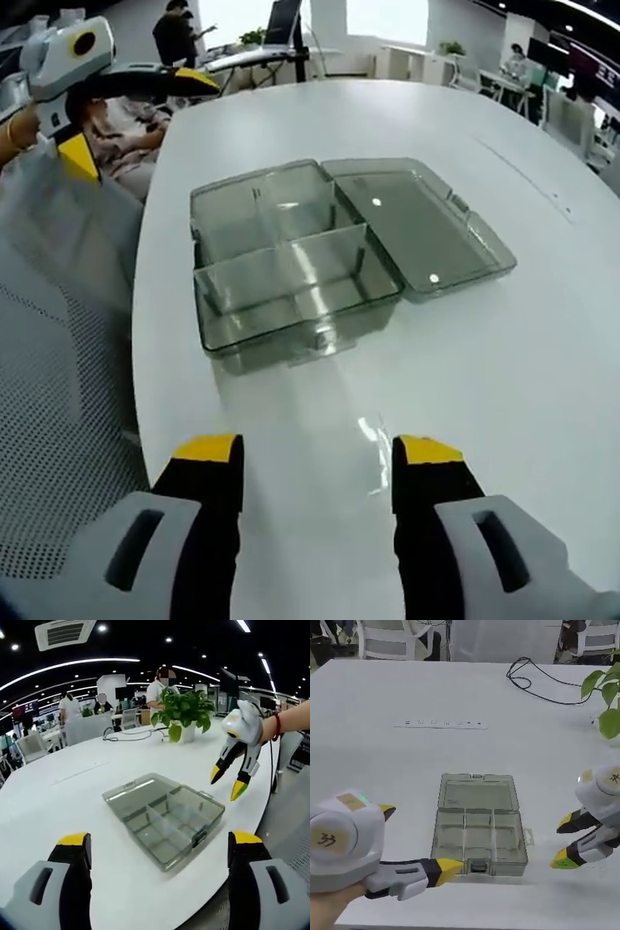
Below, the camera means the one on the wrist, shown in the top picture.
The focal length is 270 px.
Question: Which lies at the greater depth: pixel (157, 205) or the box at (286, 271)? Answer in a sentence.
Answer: Comparing pixel (157, 205) with the box at (286, 271), the object at greater depth is pixel (157, 205).

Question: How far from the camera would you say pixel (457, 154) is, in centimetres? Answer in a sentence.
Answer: In camera coordinates, pixel (457, 154) has a depth of 32.4 centimetres.

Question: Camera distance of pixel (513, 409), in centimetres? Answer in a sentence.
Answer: The estimated depth of pixel (513, 409) from the camera is 14.2 centimetres.

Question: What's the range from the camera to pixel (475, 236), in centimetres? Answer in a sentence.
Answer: The estimated depth of pixel (475, 236) from the camera is 19.0 centimetres.

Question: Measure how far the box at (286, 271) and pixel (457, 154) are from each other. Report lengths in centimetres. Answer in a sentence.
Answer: The real-world distance between the box at (286, 271) and pixel (457, 154) is approximately 35.4 centimetres.

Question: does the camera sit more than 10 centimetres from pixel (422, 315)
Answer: Yes.

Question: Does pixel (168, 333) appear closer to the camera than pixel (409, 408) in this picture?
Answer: No.

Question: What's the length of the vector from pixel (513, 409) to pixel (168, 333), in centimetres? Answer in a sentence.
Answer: Measured in 3D, the distance from pixel (513, 409) to pixel (168, 333) is 25.8 centimetres.

